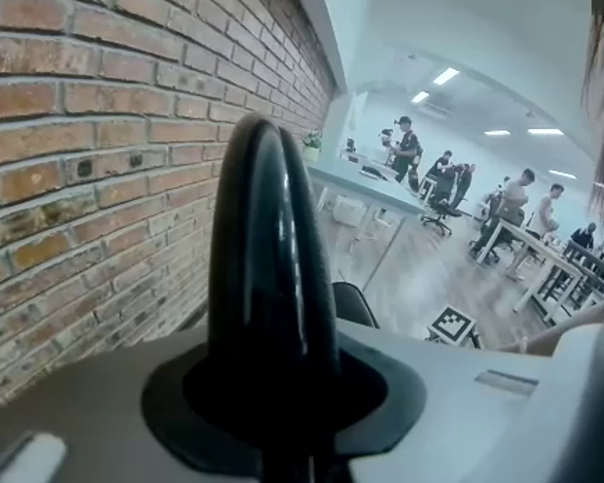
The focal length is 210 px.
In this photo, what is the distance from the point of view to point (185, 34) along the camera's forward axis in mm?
268

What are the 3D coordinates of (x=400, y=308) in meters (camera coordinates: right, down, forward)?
(0.736, 0.511, 1.501)

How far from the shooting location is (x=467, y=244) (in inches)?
147.99

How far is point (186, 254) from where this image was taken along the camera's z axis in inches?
25.50

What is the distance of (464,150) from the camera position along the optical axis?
163.16 inches

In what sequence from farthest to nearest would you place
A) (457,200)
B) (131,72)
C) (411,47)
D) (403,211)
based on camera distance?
1. (457,200)
2. (411,47)
3. (403,211)
4. (131,72)

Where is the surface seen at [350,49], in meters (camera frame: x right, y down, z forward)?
(0.396, -1.398, 1.164)

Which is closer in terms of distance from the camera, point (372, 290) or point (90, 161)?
point (90, 161)

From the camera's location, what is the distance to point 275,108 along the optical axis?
2.686 ft

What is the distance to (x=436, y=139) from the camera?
4.278 meters

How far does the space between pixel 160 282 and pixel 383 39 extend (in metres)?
2.606

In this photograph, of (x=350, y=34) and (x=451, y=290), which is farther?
(x=451, y=290)

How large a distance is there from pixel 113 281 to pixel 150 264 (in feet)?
0.391

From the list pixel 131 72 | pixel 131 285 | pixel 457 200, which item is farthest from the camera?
pixel 457 200

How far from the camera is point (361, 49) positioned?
1.521m

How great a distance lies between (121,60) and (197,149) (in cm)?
30.1

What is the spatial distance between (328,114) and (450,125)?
4.225m

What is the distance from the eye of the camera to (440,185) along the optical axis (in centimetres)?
369.2

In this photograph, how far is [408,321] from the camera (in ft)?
4.622

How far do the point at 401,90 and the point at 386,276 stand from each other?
187.68 inches

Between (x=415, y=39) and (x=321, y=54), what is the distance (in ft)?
4.369

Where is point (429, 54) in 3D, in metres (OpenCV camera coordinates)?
(1.370, -1.842, 1.488)

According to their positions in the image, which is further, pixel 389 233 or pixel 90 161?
pixel 389 233
